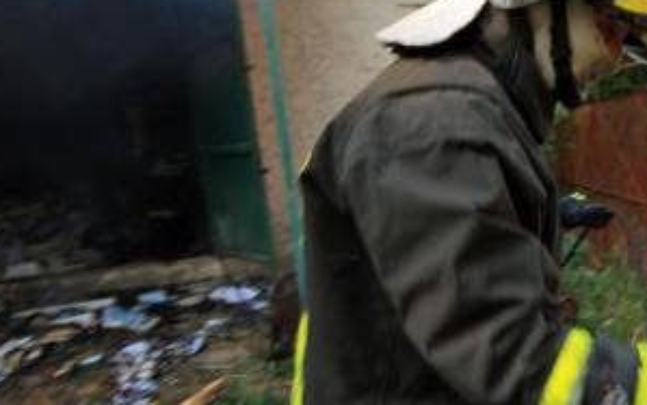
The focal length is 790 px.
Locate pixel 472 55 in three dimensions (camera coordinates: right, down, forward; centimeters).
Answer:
(26, -25, 134)

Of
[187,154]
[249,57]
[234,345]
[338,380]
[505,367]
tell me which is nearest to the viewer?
[505,367]

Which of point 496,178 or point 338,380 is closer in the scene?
point 496,178

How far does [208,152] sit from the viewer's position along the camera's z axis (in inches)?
261

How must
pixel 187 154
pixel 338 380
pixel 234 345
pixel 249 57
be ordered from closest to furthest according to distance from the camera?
pixel 338 380 → pixel 234 345 → pixel 249 57 → pixel 187 154

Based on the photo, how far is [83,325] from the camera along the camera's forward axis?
18.1ft

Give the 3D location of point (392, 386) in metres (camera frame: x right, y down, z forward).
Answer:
(0.11, 0.30, 1.27)

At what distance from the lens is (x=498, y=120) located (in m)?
1.13

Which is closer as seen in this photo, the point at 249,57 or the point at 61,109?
the point at 249,57

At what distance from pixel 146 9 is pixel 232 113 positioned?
2224mm

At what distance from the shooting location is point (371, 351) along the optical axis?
130 cm

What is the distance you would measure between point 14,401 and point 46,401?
0.19 meters

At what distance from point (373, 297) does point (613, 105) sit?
18.1ft

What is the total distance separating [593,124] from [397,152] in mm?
6032

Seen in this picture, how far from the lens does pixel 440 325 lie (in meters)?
1.03

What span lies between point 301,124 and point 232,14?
1.05 metres

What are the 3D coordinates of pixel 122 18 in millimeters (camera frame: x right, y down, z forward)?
(-1891, -1758, 8033)

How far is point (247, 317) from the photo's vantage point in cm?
543

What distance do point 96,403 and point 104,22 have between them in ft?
16.0

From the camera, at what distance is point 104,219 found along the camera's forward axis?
8416mm

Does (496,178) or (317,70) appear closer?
(496,178)

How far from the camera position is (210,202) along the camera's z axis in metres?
6.79

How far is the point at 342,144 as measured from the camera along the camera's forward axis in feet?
4.08
